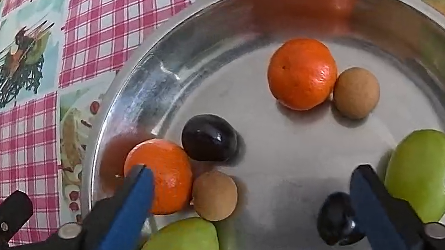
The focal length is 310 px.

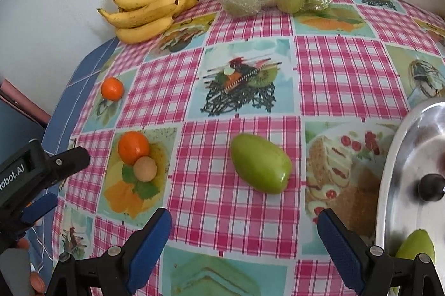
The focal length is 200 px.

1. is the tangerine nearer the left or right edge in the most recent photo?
left
